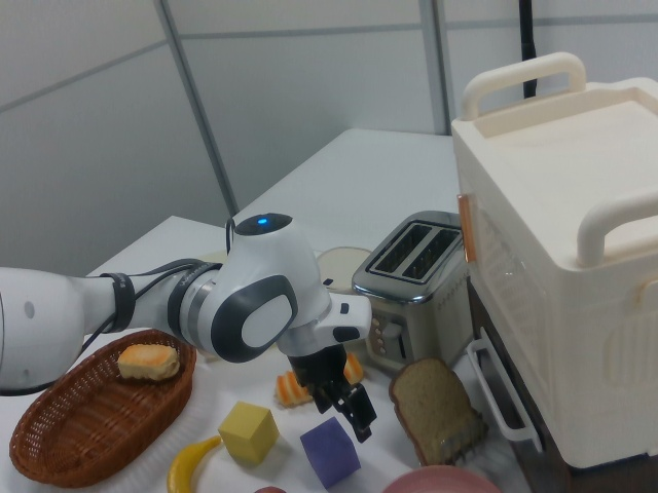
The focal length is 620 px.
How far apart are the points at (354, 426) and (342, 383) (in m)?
0.066
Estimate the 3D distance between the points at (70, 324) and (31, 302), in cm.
3.8
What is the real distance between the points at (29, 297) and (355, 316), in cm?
38.0
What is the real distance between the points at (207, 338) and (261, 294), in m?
0.075
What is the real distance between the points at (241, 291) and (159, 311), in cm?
12.0
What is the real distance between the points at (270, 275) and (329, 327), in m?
0.110
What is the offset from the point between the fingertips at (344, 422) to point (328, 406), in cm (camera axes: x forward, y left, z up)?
3.4, 2.4, 1.5
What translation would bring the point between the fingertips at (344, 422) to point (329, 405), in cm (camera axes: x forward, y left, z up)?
3.5, 2.2, 1.6
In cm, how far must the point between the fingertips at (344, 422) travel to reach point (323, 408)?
4.4
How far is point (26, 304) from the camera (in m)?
0.510
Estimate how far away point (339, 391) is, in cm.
81.7
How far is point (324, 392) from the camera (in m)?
0.831
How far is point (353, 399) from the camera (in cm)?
79.6
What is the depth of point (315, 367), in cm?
79.5
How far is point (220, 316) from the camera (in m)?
0.664
